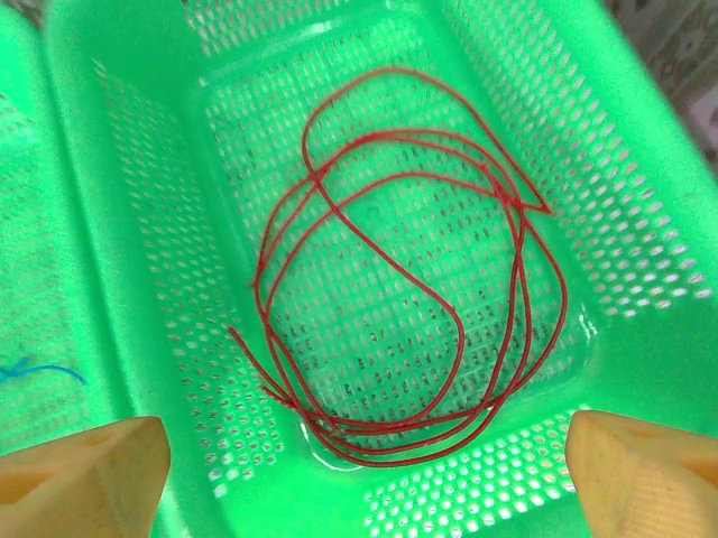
In this picture, how far from the camera is the point at x=498, y=389, in cm? Format: JSON
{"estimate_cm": 26.4}
Tell me the distance from the viewpoint to the point at x=143, y=494. [cm] Format: JSON
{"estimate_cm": 8.4}
What is the direct line distance between the point at x=321, y=254 and the point at x=411, y=270, in cm? Format: JSON
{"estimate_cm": 6.0}
I'm wondering how far the point at x=498, y=389 is from the point at x=143, y=494. [cm] Format: JSON
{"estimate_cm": 22.1}
